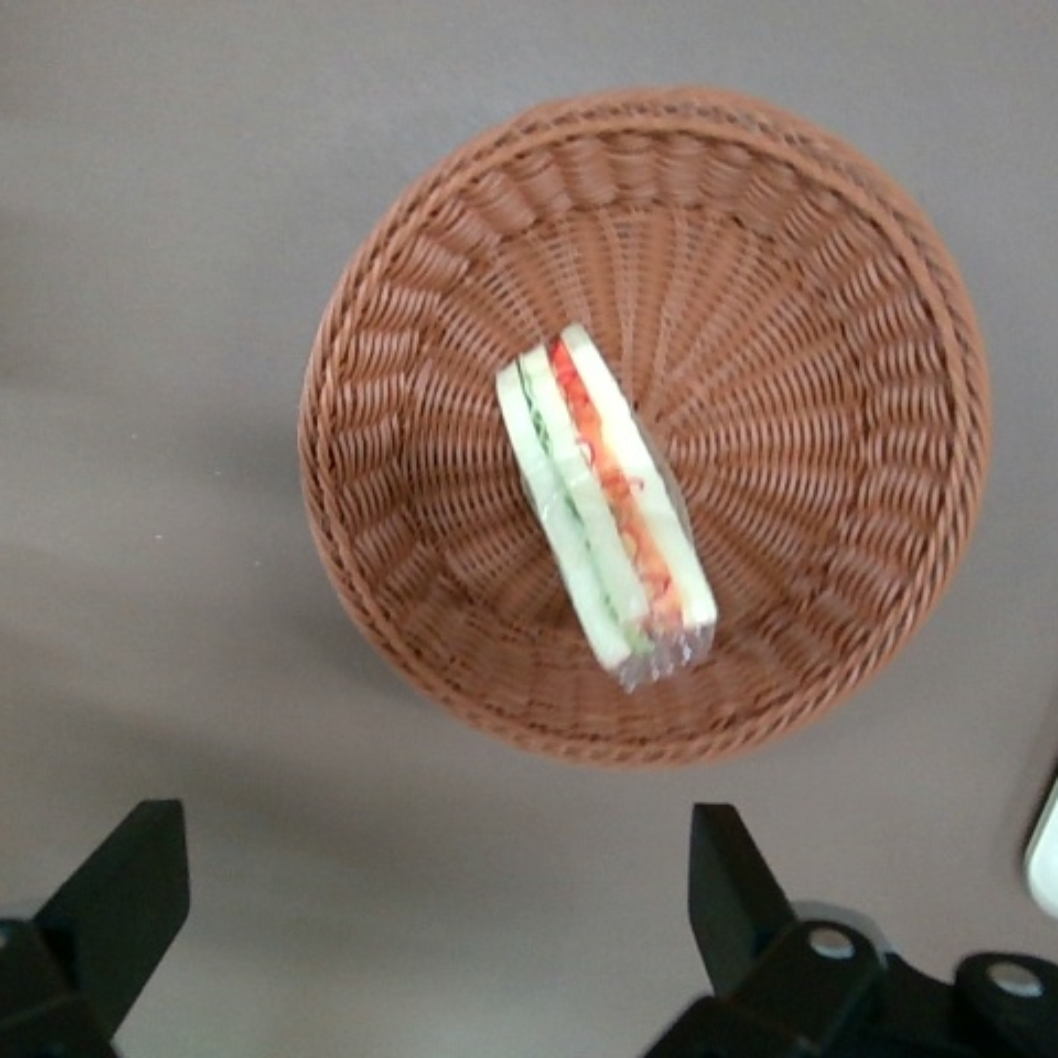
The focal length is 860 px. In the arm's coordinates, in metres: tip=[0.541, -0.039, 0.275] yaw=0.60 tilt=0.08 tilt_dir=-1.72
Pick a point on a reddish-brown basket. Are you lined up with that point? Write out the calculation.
Reddish-brown basket: pixel (770, 296)
Where the gripper would land: (511, 525)
Offset right in the picture ~ 0.119 m
Offset up in the picture ~ 0.106 m
Picture right, in the arm's axes = (cos(yaw), sin(yaw)) = (cos(0.60), sin(0.60)) = (0.825, 0.565)
Picture up, in the arm's axes = (-sin(yaw), cos(yaw)) = (-0.565, 0.825)
Move = offset right * picture right + offset up * picture up = 0.119 * (0.825, 0.565) + 0.106 * (-0.565, 0.825) = (0.038, 0.155) m
New position = tip + move = (0.541, -0.039) + (0.038, 0.155) = (0.579, 0.116) m
Distance to move = sqrt(0.038**2 + 0.155**2) = 0.160 m
Lined up (within 0.02 m)? 0.160 >= 0.02, so no
